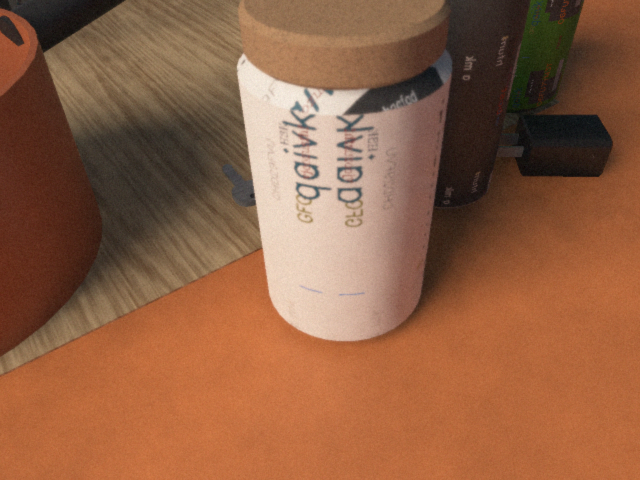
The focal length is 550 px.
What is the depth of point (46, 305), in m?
0.235
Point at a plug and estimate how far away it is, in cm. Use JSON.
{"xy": [558, 145], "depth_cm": 28.7}
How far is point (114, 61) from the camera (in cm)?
43.0
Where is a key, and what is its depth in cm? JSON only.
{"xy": [240, 187], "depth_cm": 29.9}
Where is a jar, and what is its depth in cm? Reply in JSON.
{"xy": [344, 154], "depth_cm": 15.9}
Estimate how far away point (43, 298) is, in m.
0.233
